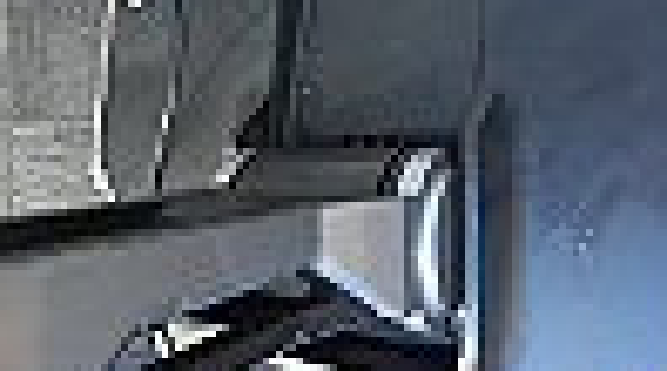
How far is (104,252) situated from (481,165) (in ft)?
1.01

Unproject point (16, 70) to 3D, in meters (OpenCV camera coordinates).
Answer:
(-0.620, -0.225, 1.139)

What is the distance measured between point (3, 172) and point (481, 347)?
1.09 metres

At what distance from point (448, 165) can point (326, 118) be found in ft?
0.53

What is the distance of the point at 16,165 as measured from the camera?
45.91 inches

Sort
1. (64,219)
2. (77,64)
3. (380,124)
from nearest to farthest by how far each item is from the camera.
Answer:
(64,219) → (380,124) → (77,64)

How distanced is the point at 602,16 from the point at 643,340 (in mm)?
219

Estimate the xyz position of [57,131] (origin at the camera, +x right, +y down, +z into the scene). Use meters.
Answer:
(-0.518, -0.102, 1.099)

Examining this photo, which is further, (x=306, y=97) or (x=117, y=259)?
(x=306, y=97)

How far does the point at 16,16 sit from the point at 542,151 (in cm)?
108.3

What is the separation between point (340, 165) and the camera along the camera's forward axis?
1.361 feet

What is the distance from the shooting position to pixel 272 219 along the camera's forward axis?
276 millimetres

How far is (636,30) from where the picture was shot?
392mm

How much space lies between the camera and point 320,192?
407 mm

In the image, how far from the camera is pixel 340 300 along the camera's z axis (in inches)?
13.30

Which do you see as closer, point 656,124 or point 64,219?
point 64,219

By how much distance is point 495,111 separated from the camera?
0.44 m

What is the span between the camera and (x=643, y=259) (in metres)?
0.39

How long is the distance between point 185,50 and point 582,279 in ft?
1.38

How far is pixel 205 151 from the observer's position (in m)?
0.57

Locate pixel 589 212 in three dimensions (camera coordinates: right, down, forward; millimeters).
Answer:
(175, 18, 404)

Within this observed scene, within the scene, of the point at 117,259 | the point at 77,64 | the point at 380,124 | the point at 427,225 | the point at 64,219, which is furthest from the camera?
the point at 77,64

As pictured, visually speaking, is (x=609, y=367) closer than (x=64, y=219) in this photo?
No
